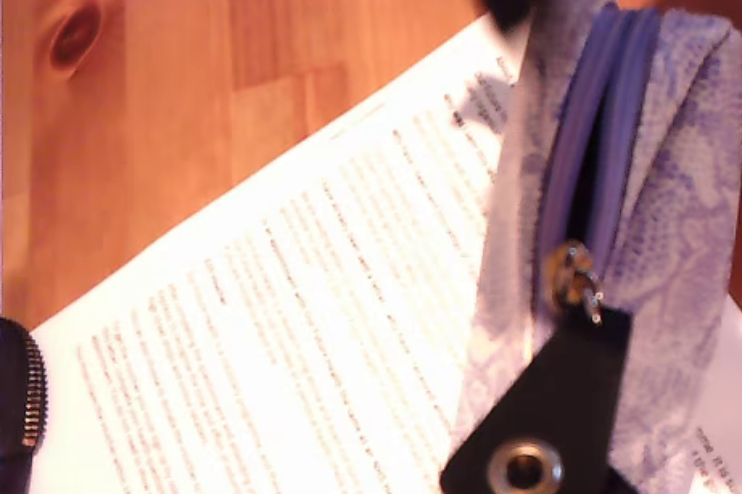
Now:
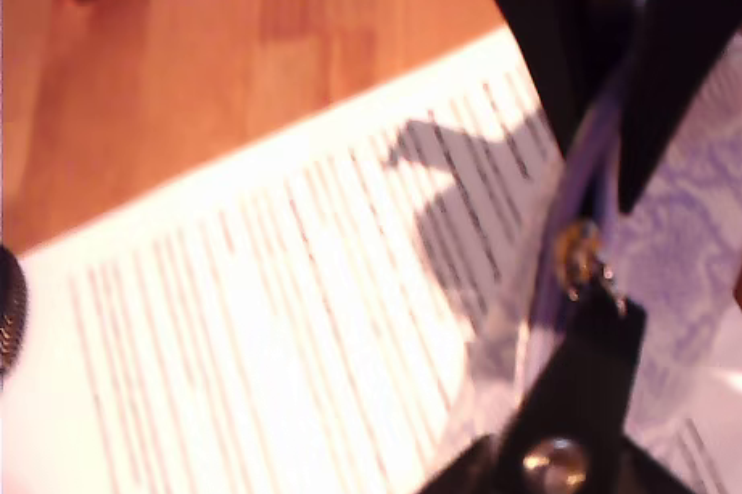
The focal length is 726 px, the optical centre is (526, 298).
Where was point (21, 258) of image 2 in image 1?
[33, 331]
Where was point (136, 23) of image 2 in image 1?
[111, 85]
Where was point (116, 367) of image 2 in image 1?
[131, 429]
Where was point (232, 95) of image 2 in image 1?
[208, 144]
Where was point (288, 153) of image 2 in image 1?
[267, 195]
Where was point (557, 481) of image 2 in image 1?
moved
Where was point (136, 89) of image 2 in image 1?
[119, 151]
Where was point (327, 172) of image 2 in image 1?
[306, 210]
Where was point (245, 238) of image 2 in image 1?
[236, 287]
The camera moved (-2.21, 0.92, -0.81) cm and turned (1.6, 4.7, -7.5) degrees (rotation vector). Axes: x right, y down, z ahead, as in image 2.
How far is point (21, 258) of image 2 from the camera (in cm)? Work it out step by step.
Match in image 1: (33, 331)
Lens distortion: small
With the camera's turn undone = (33, 331) rotated by (-1.6, -4.7, 7.5) degrees = (-61, 281)
Shift in x = -61 − 21 = -82 px
Pixels from centre = -61 − 526 = -587 px
Depth = (focal length × move right − pixels from centre × move ahead) / shift = (726 × (-2.21) − (-587) × (-0.81)) / (-82) = (-1604.46 − 475.47) / (-82) = -2079.93 / (-82) = 25.4 cm
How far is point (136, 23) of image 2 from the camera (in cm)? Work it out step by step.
Match in image 1: (111, 85)
Lens distortion: small
With the camera's turn undone = (111, 85) rotated by (-1.6, -4.7, 7.5) degrees = (65, 38)
Shift in x = 65 − 136 = -71 px
Pixels from centre = 65 − 526 = -461 px
Depth = (focal length × move right − pixels from centre × move ahead) / shift = (726 × (-2.21) − (-461) × (-0.81)) / (-71) = (-1604.46 − 373.41) / (-71) = -1977.87 / (-71) = 27.9 cm
